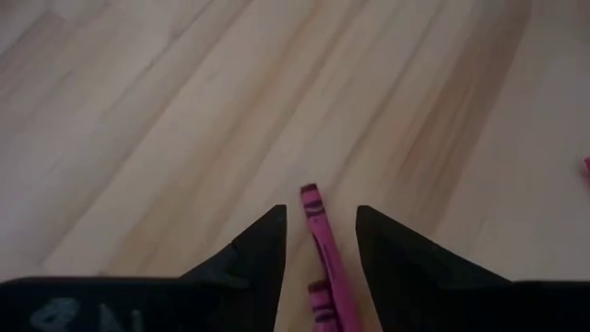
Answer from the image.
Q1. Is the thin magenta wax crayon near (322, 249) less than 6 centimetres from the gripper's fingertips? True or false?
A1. True.

